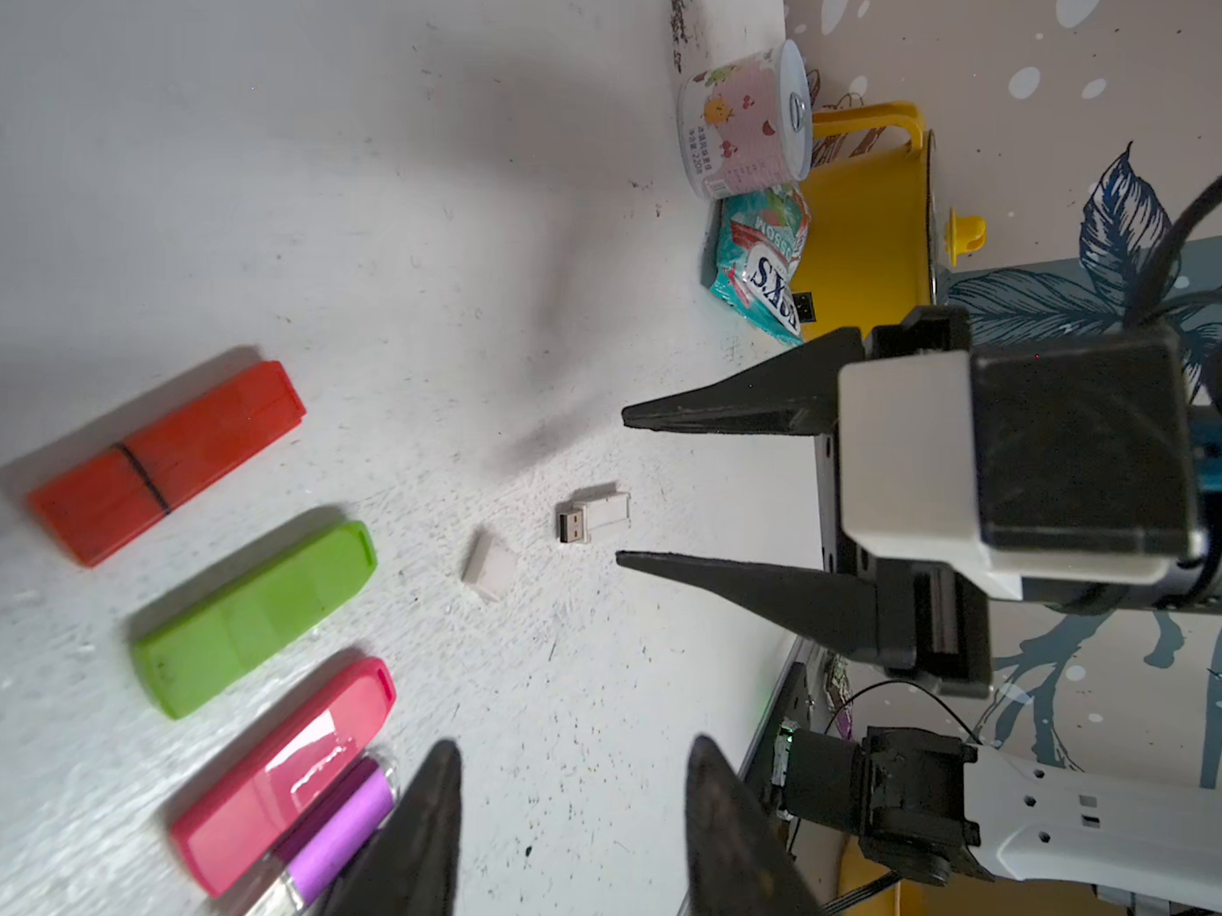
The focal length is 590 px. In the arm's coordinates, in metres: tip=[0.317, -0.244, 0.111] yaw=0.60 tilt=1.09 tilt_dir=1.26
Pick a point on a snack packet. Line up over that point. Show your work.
Snack packet: at (762, 269)
Going straight down, the gripper lands at: (251, 668)
Error right in the image: about 0.320 m
Error up in the image: about 0.184 m
Image right, in the arm's axes = (cos(yaw), sin(yaw)) = (cos(0.60), sin(0.60)) = (0.825, 0.565)
Image up, in the arm's axes = (-sin(yaw), cos(yaw)) = (-0.565, 0.825)
Move = error right * image right + error up * image up = 0.320 * (0.825, 0.565) + 0.184 * (-0.565, 0.825) = (0.160, 0.333) m
Goal = tip + move = (0.317, -0.244) + (0.160, 0.333) = (0.477, 0.089) m
Length of the move = sqrt(0.160^2 + 0.333^2) = 0.369 m
Lined up before moving (within 0.02 m)? 0.369 >= 0.02, so no
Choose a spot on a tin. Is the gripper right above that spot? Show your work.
Tin: at (741, 121)
Going straight down, the gripper lands at: (251, 668)
Error right in the image: about 0.245 m
Error up in the image: about 0.243 m
Image right, in the arm's axes = (cos(yaw), sin(yaw)) = (cos(0.60), sin(0.60)) = (0.825, 0.565)
Image up, in the arm's axes = (-sin(yaw), cos(yaw)) = (-0.565, 0.825)
Move = error right * image right + error up * image up = 0.245 * (0.825, 0.565) + 0.243 * (-0.565, 0.825) = (0.065, 0.339) m
Goal = tip + move = (0.317, -0.244) + (0.065, 0.339) = (0.382, 0.095) m
Length of the move = sqrt(0.065^2 + 0.339^2) = 0.345 m
Lined up (within 0.02 m)? 0.345 >= 0.02, so no
